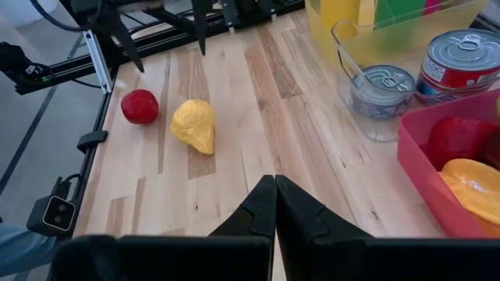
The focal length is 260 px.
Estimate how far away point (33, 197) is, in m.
1.51
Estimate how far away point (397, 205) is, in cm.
30.4
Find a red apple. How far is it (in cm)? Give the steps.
Position in the image: (139, 104)
Edge pixels: (139, 89), (139, 123)
Apparent span = 123 - 89 = 34 px
Real span ≈ 6.3 cm
Distance from the camera = focal length · real span / apparent span = 260 · 6.3 / 34 = 48.2 cm
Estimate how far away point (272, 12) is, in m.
0.61
